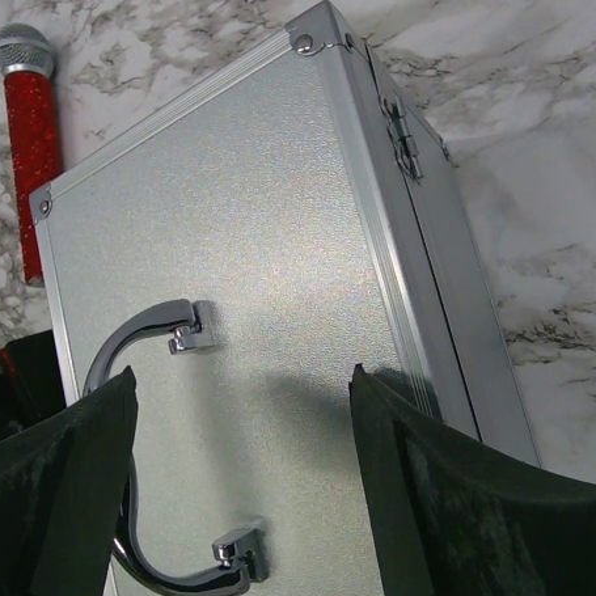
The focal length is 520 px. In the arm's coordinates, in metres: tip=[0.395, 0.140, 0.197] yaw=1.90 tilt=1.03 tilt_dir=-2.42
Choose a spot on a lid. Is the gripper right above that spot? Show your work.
Lid: at (287, 236)
Where the gripper would land: (281, 379)
Error right in the image ~ 0.004 m
Error up in the image ~ 0.046 m
Image right, in the arm's axes = (cos(yaw), sin(yaw)) = (cos(1.90), sin(1.90)) = (-0.323, 0.946)
Image up, in the arm's axes = (-sin(yaw), cos(yaw)) = (-0.946, -0.323)
Move = error right * image right + error up * image up = 0.004 * (-0.323, 0.946) + 0.046 * (-0.946, -0.323) = (-0.045, -0.011) m
New position = tip + move = (0.395, 0.140) + (-0.045, -0.011) = (0.350, 0.129) m
Length of the move = sqrt((-0.045)**2 + (-0.011)**2) = 0.046 m
Lined up (within 0.02 m)? 0.046 >= 0.02, so no
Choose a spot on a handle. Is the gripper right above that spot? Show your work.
Handle: at (146, 573)
Where the gripper would land: (281, 379)
Error right in the image ~ -0.032 m
Error up in the image ~ -0.059 m
Image right, in the arm's axes = (cos(yaw), sin(yaw)) = (cos(1.90), sin(1.90)) = (-0.323, 0.946)
Image up, in the arm's axes = (-sin(yaw), cos(yaw)) = (-0.946, -0.323)
Move = error right * image right + error up * image up = -0.032 * (-0.323, 0.946) + (-0.059) * (-0.946, -0.323) = (0.066, -0.011) m
New position = tip + move = (0.395, 0.140) + (0.066, -0.011) = (0.461, 0.129) m
Length of the move = sqrt(0.066**2 + (-0.011)**2) = 0.067 m
Lined up (within 0.02 m)? 0.067 >= 0.02, so no
